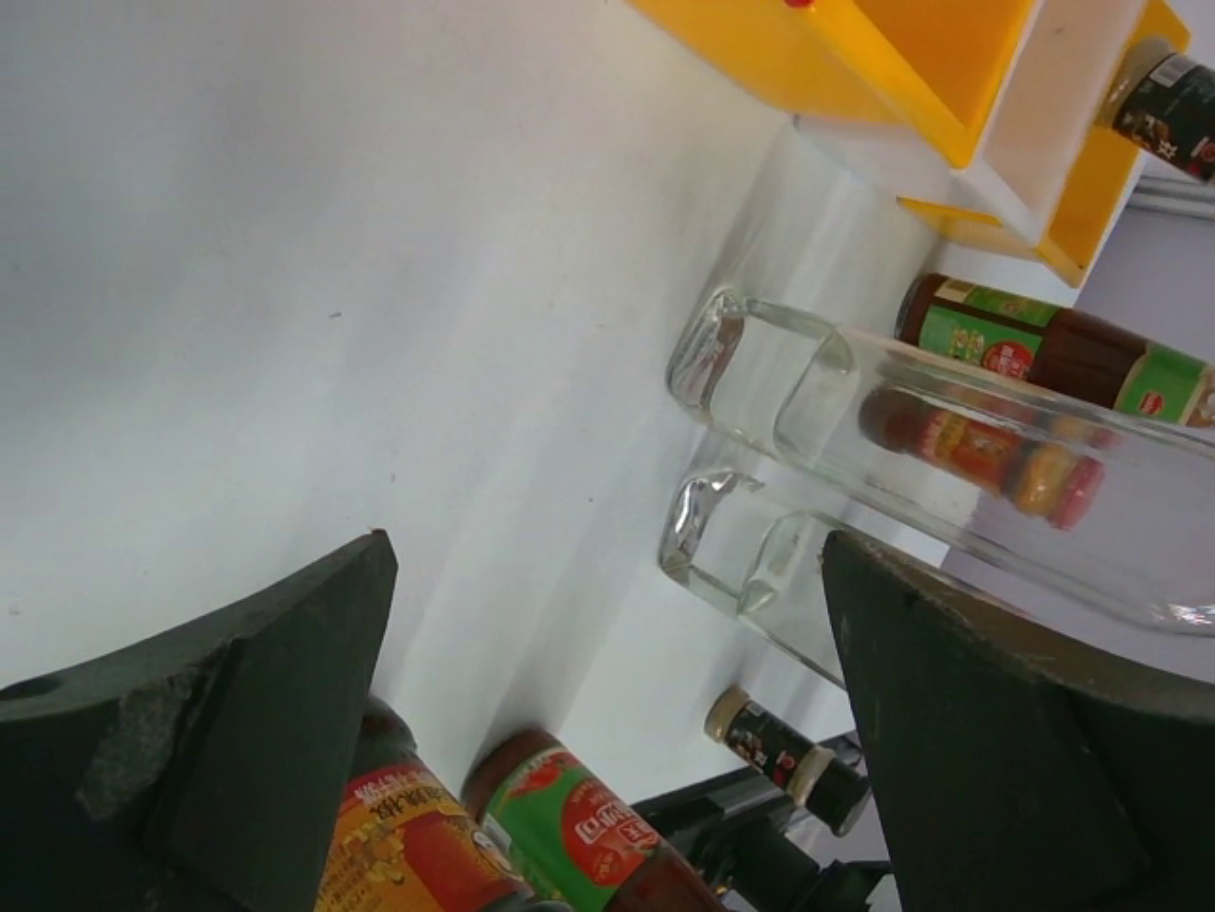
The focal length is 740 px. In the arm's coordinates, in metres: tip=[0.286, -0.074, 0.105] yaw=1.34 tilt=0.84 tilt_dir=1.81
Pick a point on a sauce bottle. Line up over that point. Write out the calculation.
Sauce bottle: at (579, 844)
Going straight down, the gripper lands at: (361, 400)
Error right in the image ≈ 0.030 m
Error up in the image ≈ -0.187 m
Image right, in the arm's axes = (cos(yaw), sin(yaw)) = (cos(1.34), sin(1.34)) = (0.229, 0.973)
Image up, in the arm's axes = (-sin(yaw), cos(yaw)) = (-0.973, 0.229)
Move = error right * image right + error up * image up = 0.030 * (0.229, 0.973) + (-0.187) * (-0.973, 0.229) = (0.189, -0.014) m
Target = tip + move = (0.286, -0.074) + (0.189, -0.014) = (0.475, -0.088) m
Length of the move = sqrt(0.189^2 + (-0.014)^2) = 0.190 m
Lined up already (within 0.02 m)? 0.190 >= 0.02, so no
